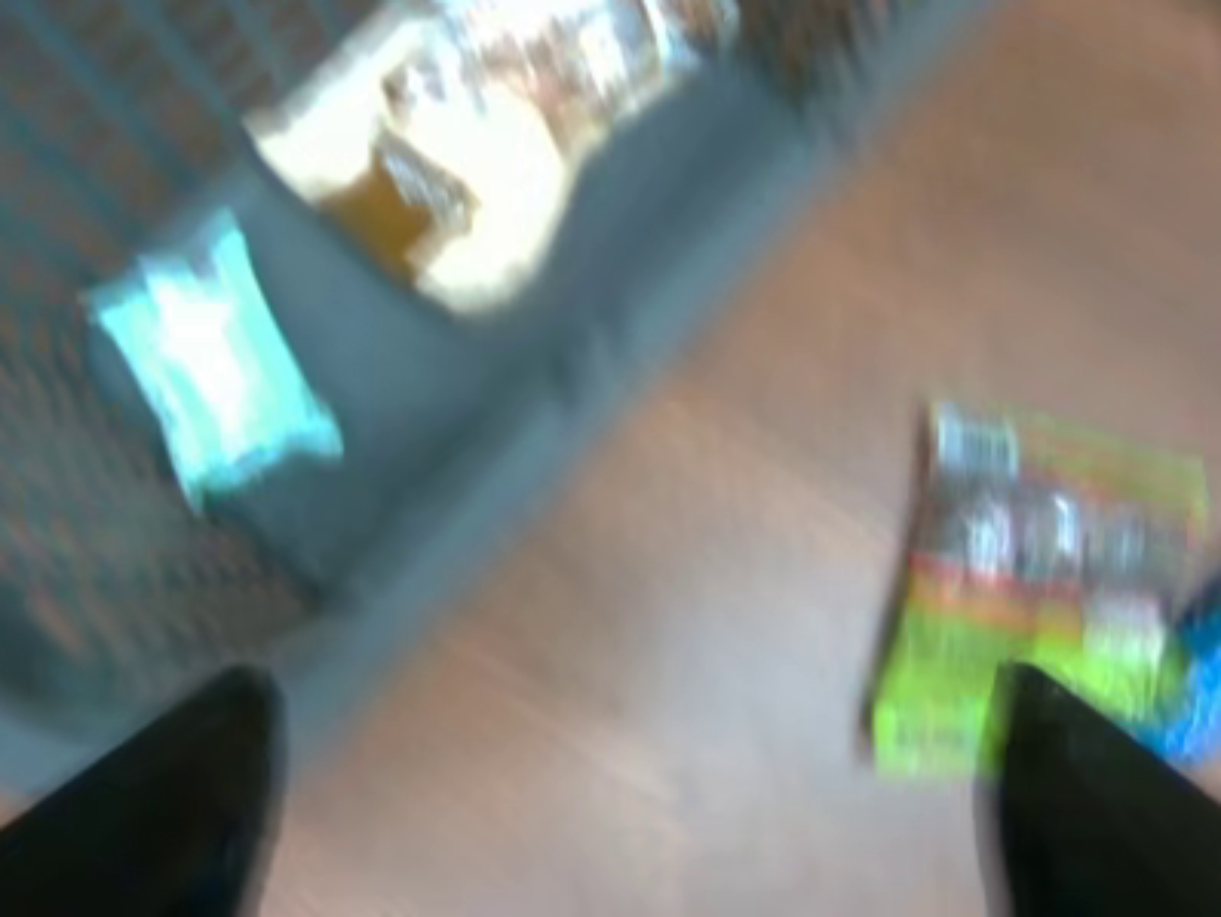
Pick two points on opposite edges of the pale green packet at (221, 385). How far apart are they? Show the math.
True span ≈ 12.1 cm
Endpoints: (158, 254), (262, 470)
Apparent span = sqrt((262 - 158)^2 + (470 - 254)^2) = 240 px
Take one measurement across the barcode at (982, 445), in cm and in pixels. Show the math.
True span ≈ 4.1 cm
Endpoints: (940, 440), (1016, 450)
Apparent span = sqrt((1016 - 940)^2 + (450 - 440)^2) = 77 px
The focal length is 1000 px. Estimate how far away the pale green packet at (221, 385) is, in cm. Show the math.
Depth = focal length * true span / apparent span = 1000 * 12.1 / 240 = 50.4 cm
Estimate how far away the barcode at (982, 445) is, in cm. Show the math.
Depth = focal length * true span / apparent span = 1000 * 4.1 / 77 = 53.2 cm
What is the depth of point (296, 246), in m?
0.516
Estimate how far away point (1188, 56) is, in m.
0.595
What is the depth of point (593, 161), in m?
0.535
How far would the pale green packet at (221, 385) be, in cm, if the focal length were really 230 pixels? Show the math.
Depth = focal length * true span / apparent span = 230 * 12.1 / 240 = 11.6 cm
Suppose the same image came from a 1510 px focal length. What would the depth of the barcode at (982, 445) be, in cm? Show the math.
Depth = focal length * true span / apparent span = 1510 * 4.1 / 77 = 80.4 cm
